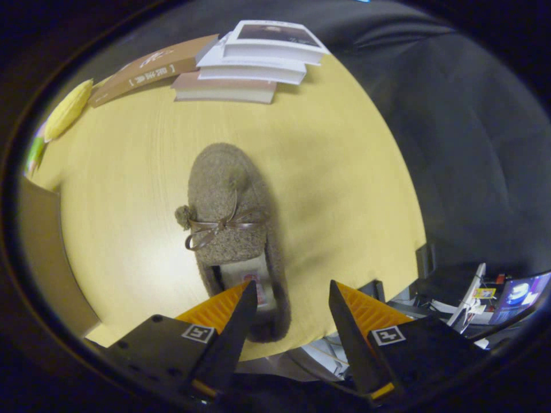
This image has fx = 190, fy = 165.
**Depth-wise, the point at column 420, row 174 or the point at column 318, row 242: which comes first?**
Going with the point at column 318, row 242.

**Any idea how far the point at column 336, row 176 is from the point at column 369, row 209 in cm? No need to be exact.**
Just about 8 cm.

**What distance is the point at column 174, row 261 from the camera at in cm? No need to be exact.**
Its depth is about 20 cm.

**The point at column 378, row 238 is how far from the camera in cm? No need to be exact.**
I'd say 27 cm.

**Please compute the straight-line distance between the point at column 420, row 174 and the point at column 378, row 238. I need it in cm. No need to be exact.**
That's roughly 71 cm.

**Depth reading at the point at column 336, row 176 in cm? No need to be exact.**
Roughly 28 cm.

**how far between the point at column 318, row 242 and the point at column 373, row 287
I need it in cm. No need to be exact.**
It's about 13 cm.

